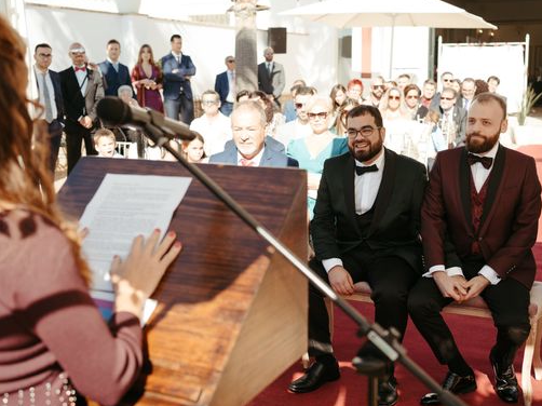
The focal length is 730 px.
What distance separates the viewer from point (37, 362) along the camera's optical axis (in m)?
1.53

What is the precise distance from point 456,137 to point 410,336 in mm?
5856

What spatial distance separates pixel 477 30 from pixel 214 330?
27.5 meters

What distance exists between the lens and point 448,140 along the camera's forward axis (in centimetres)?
975

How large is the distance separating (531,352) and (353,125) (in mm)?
1623

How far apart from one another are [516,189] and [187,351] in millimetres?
2964

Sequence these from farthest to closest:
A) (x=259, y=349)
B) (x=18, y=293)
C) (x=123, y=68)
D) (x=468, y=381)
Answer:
(x=123, y=68), (x=468, y=381), (x=259, y=349), (x=18, y=293)

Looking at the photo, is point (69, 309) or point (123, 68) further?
point (123, 68)

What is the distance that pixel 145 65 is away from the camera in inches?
470

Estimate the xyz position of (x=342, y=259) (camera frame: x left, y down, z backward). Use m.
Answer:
(-0.44, 0.34, -4.47)

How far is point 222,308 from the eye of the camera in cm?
167

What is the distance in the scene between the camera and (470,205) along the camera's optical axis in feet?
13.7

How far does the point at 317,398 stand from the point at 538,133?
13.3m

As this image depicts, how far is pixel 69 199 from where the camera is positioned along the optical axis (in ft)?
6.87

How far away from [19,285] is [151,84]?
10.6 m

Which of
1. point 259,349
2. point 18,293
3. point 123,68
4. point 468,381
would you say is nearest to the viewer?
point 18,293

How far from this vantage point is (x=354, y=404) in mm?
3973

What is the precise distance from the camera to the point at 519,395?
403 centimetres

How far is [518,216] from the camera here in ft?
13.5

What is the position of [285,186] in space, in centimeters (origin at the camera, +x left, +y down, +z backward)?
(-4, -4, -194)

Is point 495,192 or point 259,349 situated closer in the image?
point 259,349

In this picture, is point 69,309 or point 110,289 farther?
point 110,289

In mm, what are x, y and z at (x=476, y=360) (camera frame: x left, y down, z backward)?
(-1256, 959, -4527)
